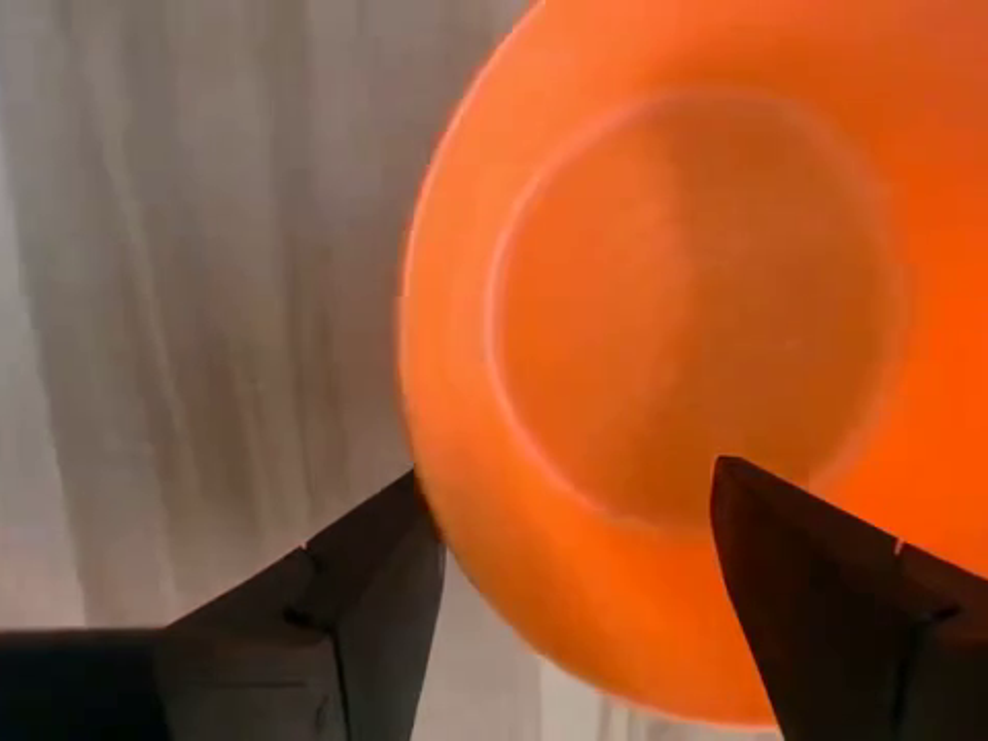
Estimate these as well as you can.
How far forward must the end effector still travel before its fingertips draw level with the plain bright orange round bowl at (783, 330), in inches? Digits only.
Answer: 1.5
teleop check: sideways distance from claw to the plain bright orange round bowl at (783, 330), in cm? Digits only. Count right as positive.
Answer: 4.5
